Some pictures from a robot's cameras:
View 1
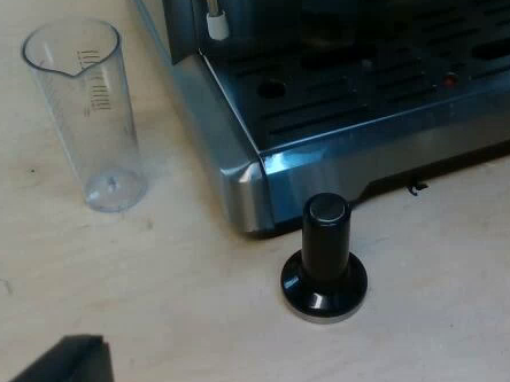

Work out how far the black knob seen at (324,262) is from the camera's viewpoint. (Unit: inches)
14.4

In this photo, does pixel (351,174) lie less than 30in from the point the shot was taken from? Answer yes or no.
Yes

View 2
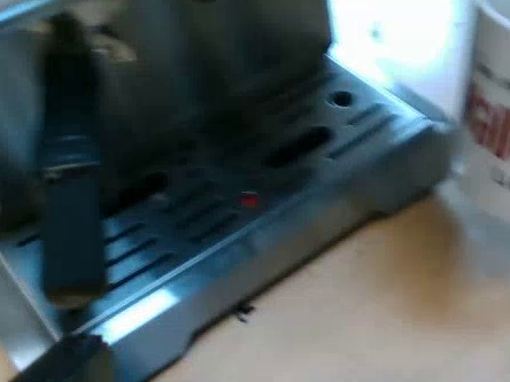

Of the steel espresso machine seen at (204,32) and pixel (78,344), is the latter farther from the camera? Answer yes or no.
No

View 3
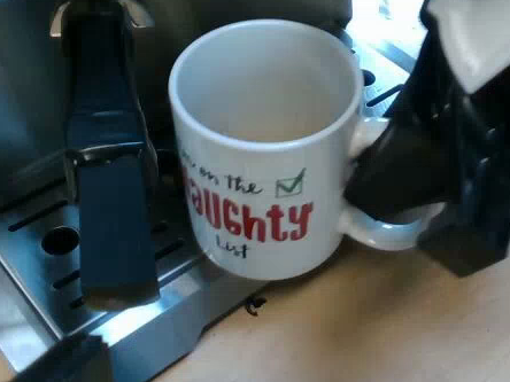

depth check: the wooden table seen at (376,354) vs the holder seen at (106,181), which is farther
wooden table

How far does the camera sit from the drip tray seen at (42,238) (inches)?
14.6

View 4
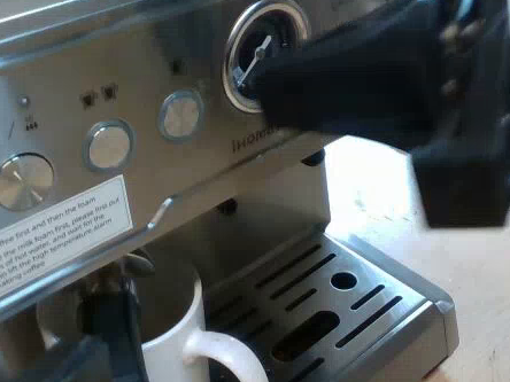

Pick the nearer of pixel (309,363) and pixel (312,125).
pixel (312,125)

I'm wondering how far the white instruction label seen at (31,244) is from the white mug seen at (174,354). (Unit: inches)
5.0

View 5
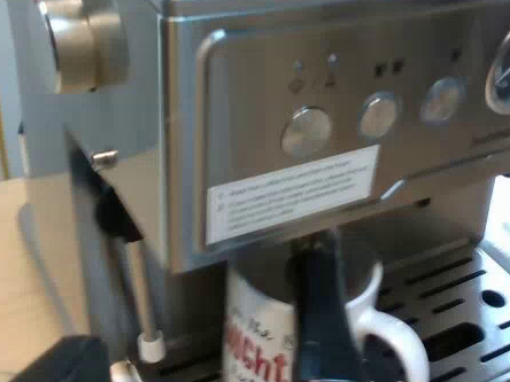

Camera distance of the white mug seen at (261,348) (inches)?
14.1

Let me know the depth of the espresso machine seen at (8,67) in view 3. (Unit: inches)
13.8

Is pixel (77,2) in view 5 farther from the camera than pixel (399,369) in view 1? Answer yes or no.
No

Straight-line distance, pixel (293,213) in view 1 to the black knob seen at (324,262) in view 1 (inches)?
2.4

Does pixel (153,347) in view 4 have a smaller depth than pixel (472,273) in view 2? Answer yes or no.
Yes

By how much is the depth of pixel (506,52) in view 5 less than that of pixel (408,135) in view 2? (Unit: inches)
7.9

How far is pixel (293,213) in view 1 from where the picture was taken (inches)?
16.5

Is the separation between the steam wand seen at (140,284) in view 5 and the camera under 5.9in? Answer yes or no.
No

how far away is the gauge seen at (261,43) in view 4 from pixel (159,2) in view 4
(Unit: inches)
2.1

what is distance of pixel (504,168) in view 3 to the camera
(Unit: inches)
8.8

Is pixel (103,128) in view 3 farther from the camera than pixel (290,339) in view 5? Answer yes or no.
No

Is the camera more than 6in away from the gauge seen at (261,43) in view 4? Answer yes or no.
Yes

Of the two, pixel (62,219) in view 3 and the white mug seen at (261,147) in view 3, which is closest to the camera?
white mug seen at (261,147) in view 3

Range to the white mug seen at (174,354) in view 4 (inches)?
13.3

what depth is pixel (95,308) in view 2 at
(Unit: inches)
15.0

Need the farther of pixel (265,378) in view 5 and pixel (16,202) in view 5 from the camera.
pixel (16,202) in view 5

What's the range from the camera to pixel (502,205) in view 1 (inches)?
17.4

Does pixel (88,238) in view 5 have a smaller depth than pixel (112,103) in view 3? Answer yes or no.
No

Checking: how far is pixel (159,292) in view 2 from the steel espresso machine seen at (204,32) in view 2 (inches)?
7.0

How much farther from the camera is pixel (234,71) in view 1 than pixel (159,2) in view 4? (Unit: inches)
9.1

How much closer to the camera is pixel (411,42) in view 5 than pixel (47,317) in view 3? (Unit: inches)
4.2

